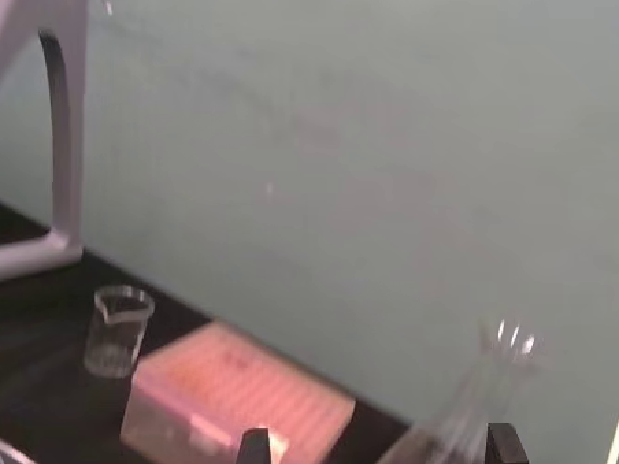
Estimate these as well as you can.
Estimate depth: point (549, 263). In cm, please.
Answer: About 62.1 centimeters from the camera.
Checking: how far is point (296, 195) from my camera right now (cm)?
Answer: 73.5 centimeters.
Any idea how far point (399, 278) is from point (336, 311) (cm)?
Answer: Just about 10.3 centimeters.
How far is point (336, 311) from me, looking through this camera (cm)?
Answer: 73.9 centimeters from the camera.
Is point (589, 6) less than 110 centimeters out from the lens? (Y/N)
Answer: Y
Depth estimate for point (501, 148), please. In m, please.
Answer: 0.623 meters.
